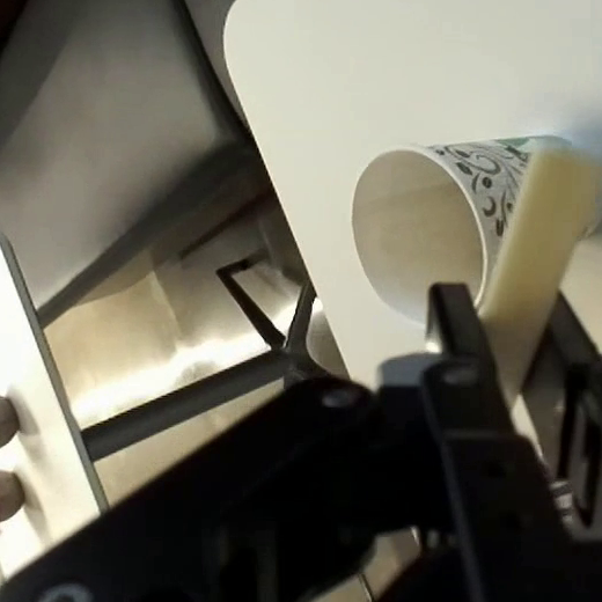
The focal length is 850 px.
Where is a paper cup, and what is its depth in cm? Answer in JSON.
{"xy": [426, 219], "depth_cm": 44.9}
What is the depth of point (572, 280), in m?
0.474
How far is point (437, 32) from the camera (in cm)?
50.0
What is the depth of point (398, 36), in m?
0.523
